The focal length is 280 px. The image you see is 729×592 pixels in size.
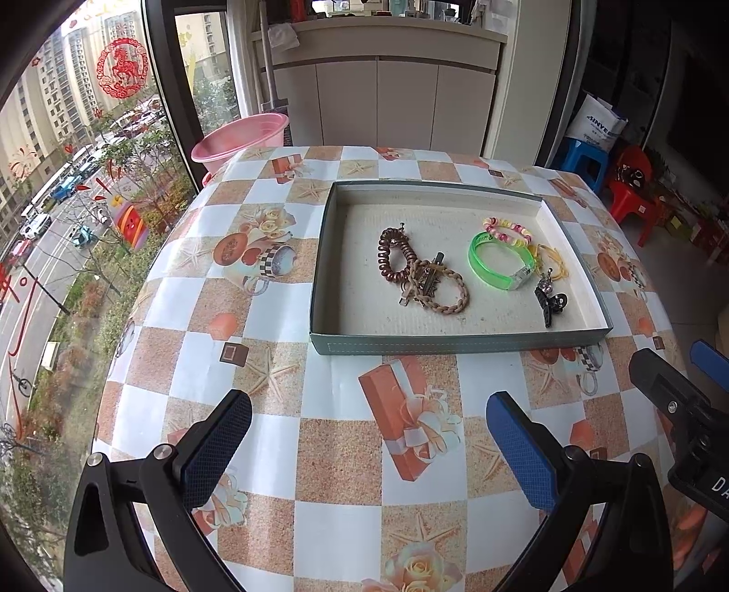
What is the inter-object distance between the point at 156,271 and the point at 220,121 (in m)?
1.283

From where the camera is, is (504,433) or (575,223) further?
(575,223)

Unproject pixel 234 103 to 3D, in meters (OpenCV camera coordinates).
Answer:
(-0.698, -1.093, 1.048)

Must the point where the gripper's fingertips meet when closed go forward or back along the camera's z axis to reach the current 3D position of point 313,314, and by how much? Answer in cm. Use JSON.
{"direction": "forward", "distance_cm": 8.4}

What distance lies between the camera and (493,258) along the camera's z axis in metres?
0.285

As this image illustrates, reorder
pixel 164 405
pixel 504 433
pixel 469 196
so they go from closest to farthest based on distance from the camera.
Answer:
pixel 504 433, pixel 164 405, pixel 469 196

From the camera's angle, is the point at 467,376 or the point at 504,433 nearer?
the point at 504,433

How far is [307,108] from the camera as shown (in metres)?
1.128

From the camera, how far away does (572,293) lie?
10.35 inches

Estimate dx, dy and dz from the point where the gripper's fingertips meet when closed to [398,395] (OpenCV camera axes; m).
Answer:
(0.025, 0.031, 0.082)

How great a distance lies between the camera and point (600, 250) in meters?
0.306

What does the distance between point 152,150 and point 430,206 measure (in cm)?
102.2

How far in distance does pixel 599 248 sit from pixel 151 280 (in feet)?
2.014

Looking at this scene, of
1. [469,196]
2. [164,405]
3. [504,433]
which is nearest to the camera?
[504,433]

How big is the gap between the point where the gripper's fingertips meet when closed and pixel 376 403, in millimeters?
88

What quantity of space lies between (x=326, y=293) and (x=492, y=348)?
0.520ft

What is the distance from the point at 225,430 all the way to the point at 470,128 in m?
1.601

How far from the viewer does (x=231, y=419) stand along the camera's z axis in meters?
0.088

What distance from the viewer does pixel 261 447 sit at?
0.615ft

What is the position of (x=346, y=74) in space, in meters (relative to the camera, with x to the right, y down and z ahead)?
(-0.099, -1.117, 0.975)

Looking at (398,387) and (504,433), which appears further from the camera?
(398,387)

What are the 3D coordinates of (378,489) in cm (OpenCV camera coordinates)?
(0.8, 12.8, 17.3)

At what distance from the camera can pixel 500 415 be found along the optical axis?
0.094 m

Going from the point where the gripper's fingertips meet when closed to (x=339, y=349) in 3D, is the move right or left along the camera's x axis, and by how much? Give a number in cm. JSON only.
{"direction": "left", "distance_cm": 2.2}

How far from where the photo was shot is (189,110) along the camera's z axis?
70.8 cm

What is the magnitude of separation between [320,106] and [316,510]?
1532 millimetres

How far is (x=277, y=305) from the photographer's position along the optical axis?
25.9 cm
